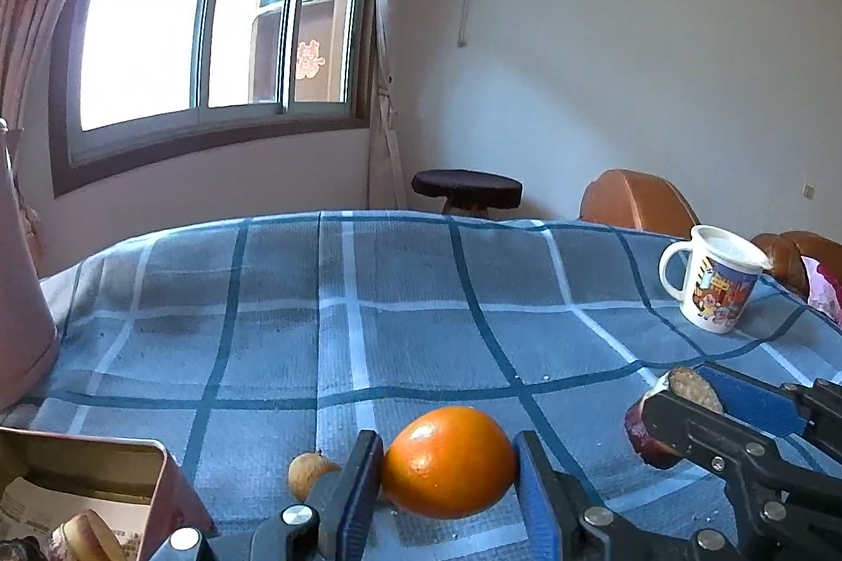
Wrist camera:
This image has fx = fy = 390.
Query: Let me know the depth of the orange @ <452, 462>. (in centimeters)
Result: I'd estimate 10.0 centimeters.
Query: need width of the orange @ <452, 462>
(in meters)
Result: 0.038 meters
